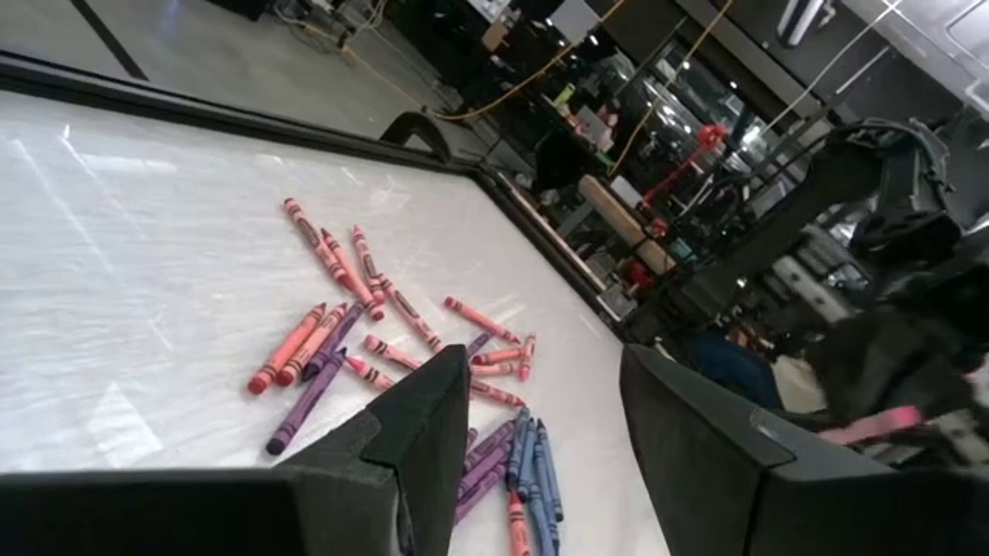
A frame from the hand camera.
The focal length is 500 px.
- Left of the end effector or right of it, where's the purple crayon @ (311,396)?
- left
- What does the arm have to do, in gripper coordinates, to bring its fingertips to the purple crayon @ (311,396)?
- left 10.8 cm / down 8.9 cm / forward 12.5 cm
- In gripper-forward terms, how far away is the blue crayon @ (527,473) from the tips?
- 15.9 cm
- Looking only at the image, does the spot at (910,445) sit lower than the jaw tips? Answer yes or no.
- yes
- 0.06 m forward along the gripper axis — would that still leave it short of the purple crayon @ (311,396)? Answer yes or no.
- yes
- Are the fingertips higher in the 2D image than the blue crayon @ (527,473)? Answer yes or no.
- yes
